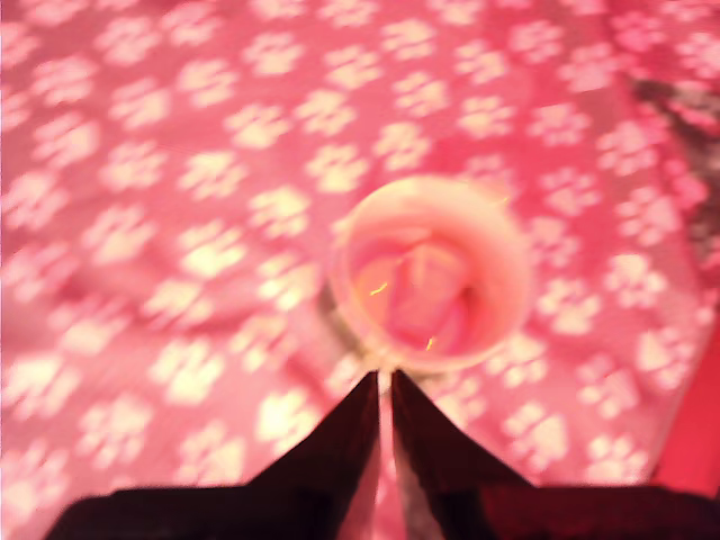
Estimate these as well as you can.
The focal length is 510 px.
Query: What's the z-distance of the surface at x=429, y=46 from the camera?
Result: 0.333 m
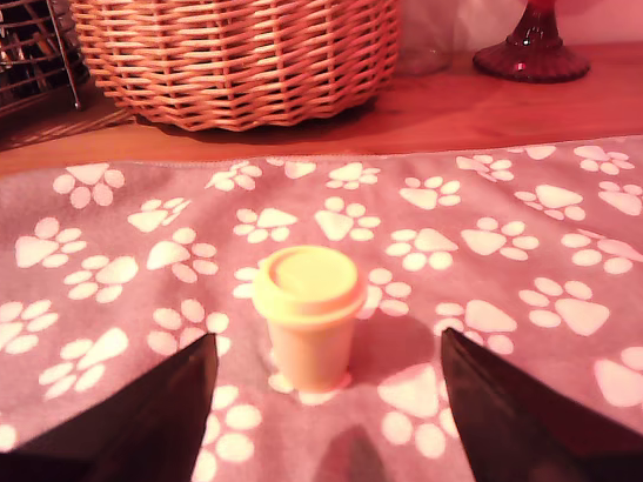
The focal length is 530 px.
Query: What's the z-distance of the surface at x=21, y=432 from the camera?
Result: 0.169 m
